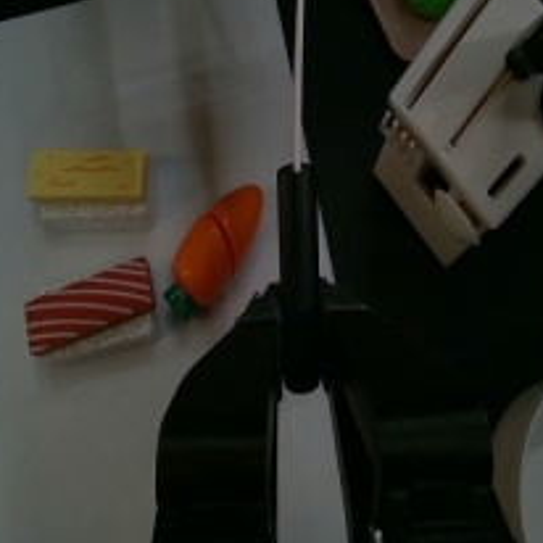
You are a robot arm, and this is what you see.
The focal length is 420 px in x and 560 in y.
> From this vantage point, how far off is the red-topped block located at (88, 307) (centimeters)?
26.5 cm
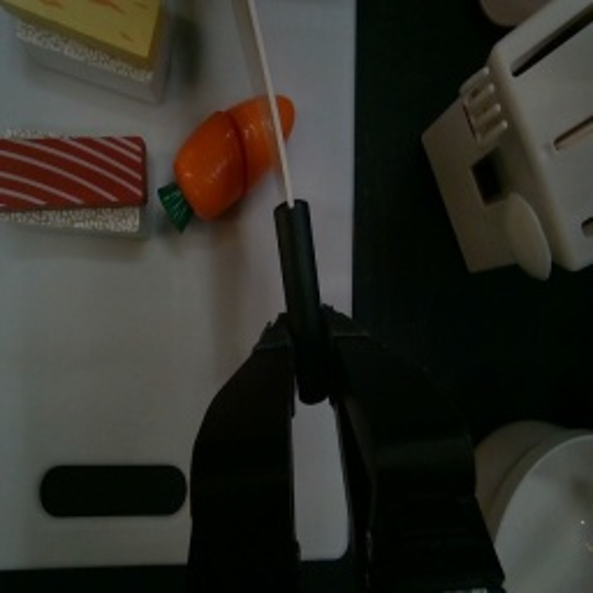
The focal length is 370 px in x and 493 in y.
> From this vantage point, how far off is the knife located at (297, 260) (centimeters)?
11.9 cm
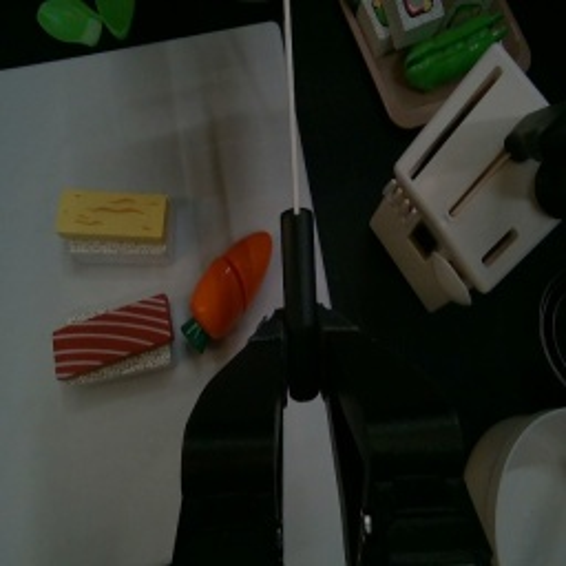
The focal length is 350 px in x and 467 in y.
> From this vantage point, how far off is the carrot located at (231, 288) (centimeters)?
25.2 cm
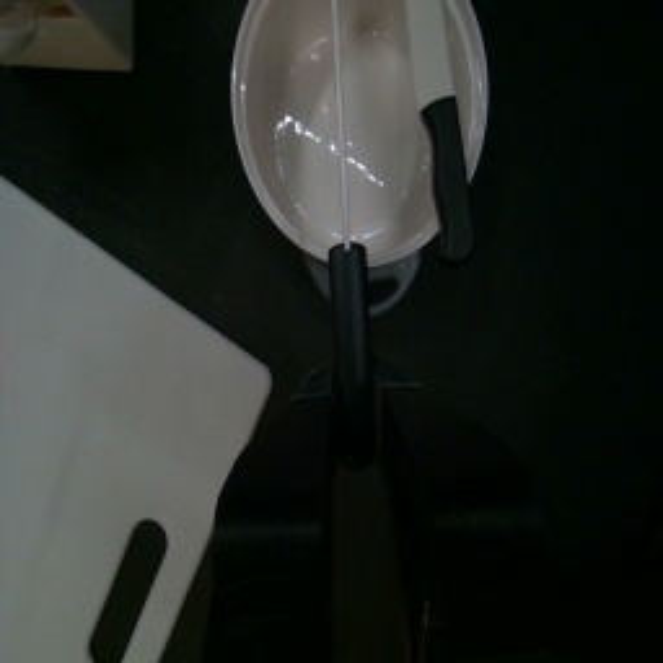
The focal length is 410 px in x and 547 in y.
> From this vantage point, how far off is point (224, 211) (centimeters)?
23.2 cm
